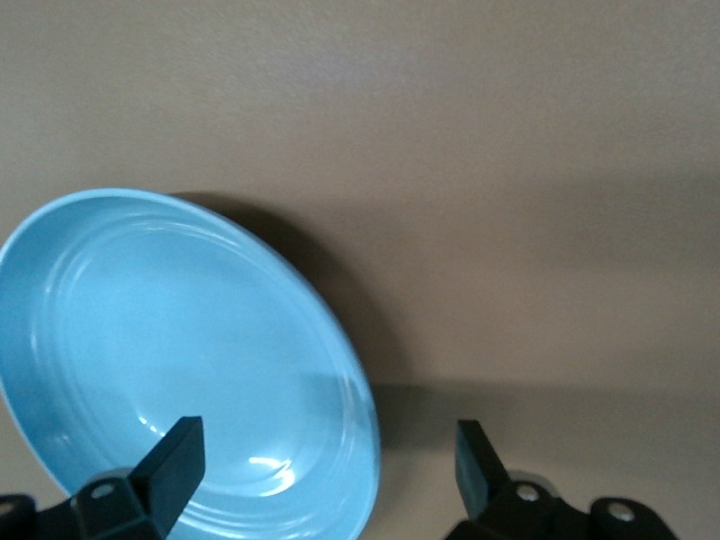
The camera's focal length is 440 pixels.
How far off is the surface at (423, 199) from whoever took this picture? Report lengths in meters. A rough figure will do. around 0.16 meters
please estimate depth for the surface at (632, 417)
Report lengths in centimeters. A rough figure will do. around 16 centimeters
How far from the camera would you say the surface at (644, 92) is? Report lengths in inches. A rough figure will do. around 5 inches
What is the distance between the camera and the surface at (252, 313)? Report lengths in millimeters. around 185 millimeters
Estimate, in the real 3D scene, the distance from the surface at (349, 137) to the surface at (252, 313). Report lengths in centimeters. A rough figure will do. around 8 centimeters
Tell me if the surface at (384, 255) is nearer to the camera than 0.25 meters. yes
